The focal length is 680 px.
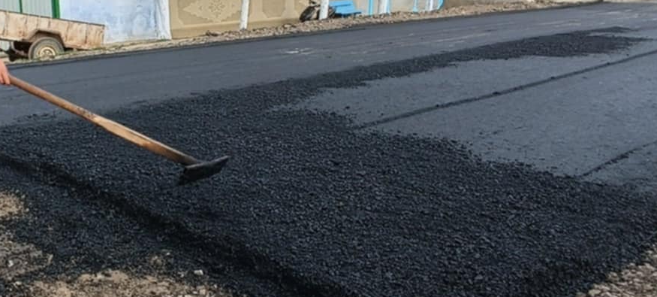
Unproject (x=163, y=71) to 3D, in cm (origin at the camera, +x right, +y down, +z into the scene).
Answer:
(-196, -91, 784)

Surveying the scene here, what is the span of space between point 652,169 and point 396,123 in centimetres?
150

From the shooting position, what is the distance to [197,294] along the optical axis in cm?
246

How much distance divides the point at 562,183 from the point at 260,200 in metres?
1.58

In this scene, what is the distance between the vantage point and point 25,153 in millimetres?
3813

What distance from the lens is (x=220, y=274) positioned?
2614 millimetres

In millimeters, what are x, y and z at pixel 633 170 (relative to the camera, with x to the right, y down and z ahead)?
(1578, 100, 4232)

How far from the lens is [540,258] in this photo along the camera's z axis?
9.54ft

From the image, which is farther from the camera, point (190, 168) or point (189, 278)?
point (190, 168)

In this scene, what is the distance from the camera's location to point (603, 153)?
4.55 m

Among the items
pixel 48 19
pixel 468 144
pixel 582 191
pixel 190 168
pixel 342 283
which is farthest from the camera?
pixel 48 19

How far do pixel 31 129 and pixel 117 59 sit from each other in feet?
17.1

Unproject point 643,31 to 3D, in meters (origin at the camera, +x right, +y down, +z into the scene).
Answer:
(4.64, -1.84, 11.87)

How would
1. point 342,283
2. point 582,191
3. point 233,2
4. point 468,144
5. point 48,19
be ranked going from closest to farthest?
point 342,283, point 582,191, point 468,144, point 48,19, point 233,2

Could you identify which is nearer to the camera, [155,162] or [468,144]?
[155,162]

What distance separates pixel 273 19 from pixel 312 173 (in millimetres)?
15483

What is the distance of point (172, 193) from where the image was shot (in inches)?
128

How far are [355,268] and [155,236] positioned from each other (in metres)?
0.87

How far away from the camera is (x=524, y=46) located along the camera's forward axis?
9755 millimetres

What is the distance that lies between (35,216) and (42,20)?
9.02 metres

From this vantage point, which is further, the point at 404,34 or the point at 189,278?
the point at 404,34

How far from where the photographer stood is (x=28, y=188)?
10.9 ft

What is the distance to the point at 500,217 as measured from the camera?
3.28m
